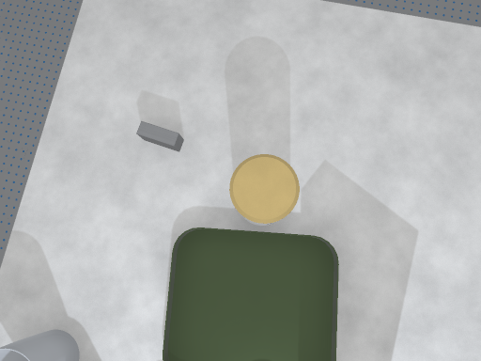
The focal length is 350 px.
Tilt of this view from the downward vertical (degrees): 9 deg
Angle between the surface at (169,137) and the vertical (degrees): 89 deg
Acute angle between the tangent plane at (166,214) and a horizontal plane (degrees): 0 deg
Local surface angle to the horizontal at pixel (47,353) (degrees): 87 deg
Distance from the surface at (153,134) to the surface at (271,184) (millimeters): 184 mm
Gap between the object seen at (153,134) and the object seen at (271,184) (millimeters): 95 mm
